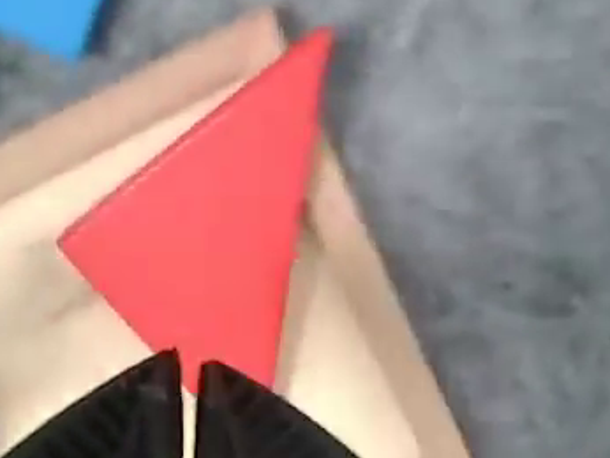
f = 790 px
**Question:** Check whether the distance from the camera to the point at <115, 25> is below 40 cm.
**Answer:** Yes

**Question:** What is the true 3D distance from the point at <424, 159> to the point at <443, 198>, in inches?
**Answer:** About 0.4 in

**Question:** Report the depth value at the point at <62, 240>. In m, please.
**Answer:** About 0.163 m

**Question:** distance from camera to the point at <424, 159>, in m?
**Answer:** About 0.181 m

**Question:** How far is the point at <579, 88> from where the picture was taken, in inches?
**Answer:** About 7.2 in

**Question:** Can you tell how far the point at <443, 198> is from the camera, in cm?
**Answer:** About 18.3 cm

